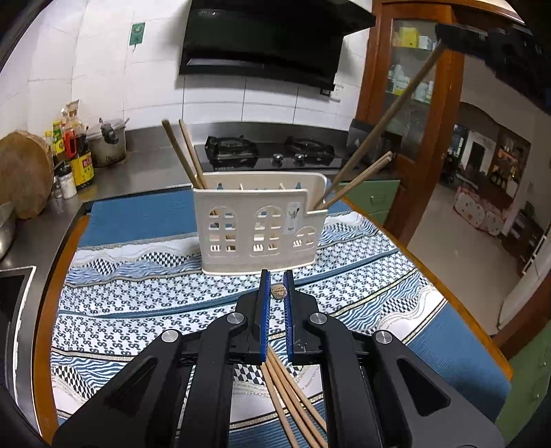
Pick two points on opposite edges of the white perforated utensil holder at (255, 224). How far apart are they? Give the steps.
Real span ≈ 18.4 cm
Opposite edges: (196, 223), (324, 221)
Span in pixels = sqrt((324 - 196)^2 + (223 - 221)^2) = 128 px
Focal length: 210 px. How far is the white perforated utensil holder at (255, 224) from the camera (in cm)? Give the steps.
Distance from the camera = focal length * real span / span in pixels = 210 * 18.4 / 128 = 30.2 cm
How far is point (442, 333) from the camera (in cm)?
24.7
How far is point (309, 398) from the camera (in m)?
0.180
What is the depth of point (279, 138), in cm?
120.6
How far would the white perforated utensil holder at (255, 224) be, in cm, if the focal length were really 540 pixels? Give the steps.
Distance from the camera = focal length * real span / span in pixels = 540 * 18.4 / 128 = 77.6 cm
